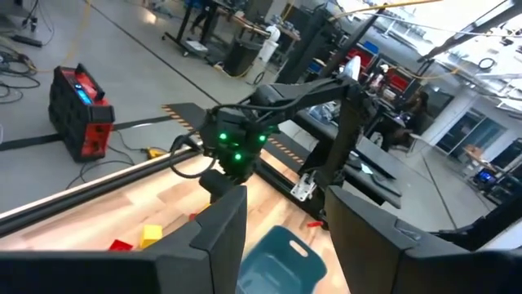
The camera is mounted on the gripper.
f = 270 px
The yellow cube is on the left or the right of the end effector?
left
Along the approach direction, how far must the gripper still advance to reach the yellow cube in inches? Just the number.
12.0
